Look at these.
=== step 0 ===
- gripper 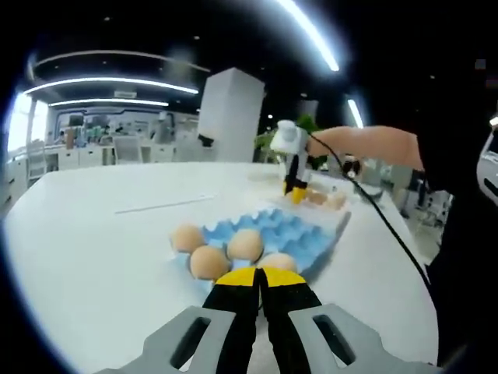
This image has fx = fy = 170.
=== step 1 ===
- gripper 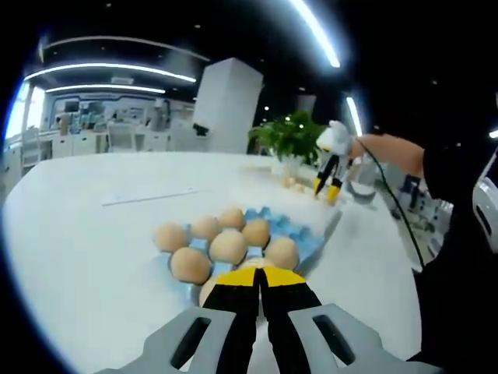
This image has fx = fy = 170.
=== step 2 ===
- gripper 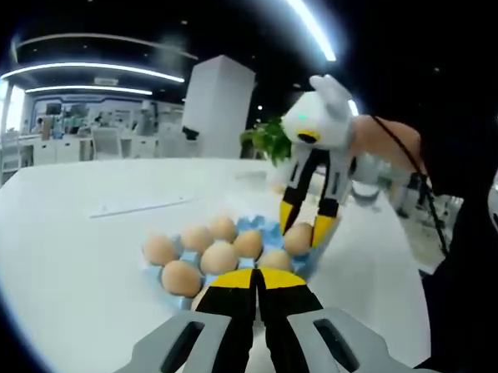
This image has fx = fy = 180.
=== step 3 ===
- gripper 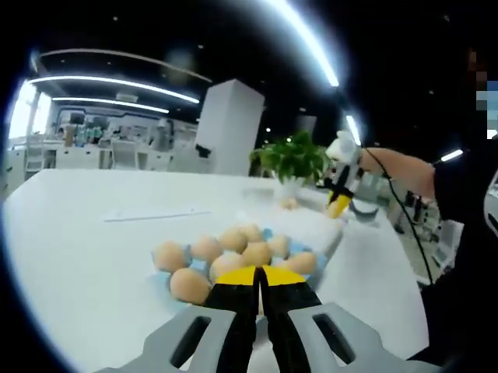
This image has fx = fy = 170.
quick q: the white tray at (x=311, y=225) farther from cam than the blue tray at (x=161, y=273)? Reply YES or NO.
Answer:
YES
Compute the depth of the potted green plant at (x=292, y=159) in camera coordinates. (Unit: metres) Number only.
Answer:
0.74
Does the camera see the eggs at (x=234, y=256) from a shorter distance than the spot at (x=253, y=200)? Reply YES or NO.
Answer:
YES
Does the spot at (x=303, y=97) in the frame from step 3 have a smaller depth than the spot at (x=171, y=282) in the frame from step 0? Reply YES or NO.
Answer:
NO
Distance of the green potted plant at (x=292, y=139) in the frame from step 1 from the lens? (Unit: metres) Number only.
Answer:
0.68
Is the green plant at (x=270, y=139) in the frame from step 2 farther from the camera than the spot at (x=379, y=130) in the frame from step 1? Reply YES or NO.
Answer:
NO
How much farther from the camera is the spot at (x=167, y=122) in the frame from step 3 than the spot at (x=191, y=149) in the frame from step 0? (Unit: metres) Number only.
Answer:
1.63
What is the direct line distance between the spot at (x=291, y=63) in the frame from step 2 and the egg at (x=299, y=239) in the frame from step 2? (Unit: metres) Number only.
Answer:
3.86
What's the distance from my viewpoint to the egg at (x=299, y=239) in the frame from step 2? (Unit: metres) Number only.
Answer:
0.21
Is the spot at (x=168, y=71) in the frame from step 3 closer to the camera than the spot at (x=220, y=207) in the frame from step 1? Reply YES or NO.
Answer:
NO
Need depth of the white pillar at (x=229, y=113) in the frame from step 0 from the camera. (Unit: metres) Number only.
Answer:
2.99
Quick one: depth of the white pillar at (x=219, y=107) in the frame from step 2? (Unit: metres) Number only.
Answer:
3.00
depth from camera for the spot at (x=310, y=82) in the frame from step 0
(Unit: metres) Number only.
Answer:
3.08
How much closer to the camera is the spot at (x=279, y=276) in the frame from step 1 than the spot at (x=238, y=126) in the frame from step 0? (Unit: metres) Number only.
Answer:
3.08
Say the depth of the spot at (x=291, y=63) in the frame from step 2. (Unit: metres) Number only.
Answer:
2.94
